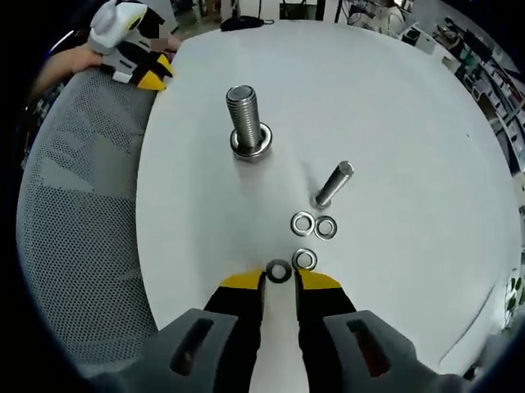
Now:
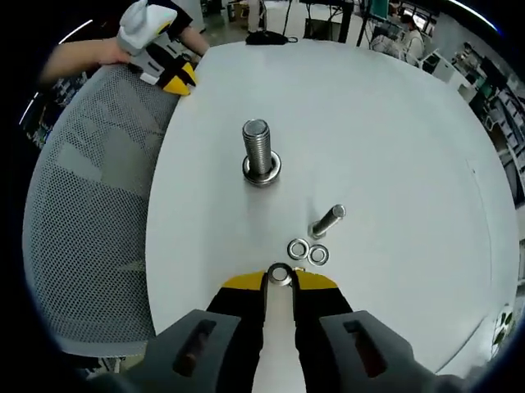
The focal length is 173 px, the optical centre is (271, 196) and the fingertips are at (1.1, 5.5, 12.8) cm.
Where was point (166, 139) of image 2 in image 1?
[147, 136]
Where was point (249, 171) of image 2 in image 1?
[238, 145]
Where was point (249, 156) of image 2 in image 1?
[237, 128]
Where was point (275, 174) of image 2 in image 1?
[266, 145]
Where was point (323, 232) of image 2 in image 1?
[328, 199]
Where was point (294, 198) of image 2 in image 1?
[290, 169]
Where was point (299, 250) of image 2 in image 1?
[303, 225]
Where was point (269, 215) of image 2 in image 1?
[265, 190]
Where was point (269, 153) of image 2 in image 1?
[258, 123]
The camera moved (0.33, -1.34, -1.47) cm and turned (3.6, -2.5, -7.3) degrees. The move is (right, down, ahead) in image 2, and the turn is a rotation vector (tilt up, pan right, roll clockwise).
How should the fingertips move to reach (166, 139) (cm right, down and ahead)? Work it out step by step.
Match in image 1: (147, 136)
Lens distortion: too large to triangulate
Depth ~ 20.1 cm
Right of the camera ~ -14.8 cm
Down from the camera ~ -7.9 cm
From the fingertips = (right, down, depth) - fingertips = (-14.8, -7.9, 20.1) - (1.1, 5.5, 12.8) = (-15.9, -13.4, 7.3) cm
Between the fingers? no
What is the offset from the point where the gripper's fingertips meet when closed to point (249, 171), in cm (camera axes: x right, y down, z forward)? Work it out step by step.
Match in image 1: (238, 145)
Lens distortion: too large to triangulate
Depth ~ 15.8 cm
Right of the camera = (x - centre x) * depth / focal length = (249 - 271) * 15.8 / 173 = -2.0 cm
Down from the camera = (y - centre y) * depth / focal length = (171 - 196) * 15.8 / 173 = -2.3 cm
From the fingertips = (right, down, depth) - fingertips = (-2.0, -2.3, 15.8) - (1.1, 5.5, 12.8) = (-3.1, -7.8, 3.0) cm
Between the fingers? no
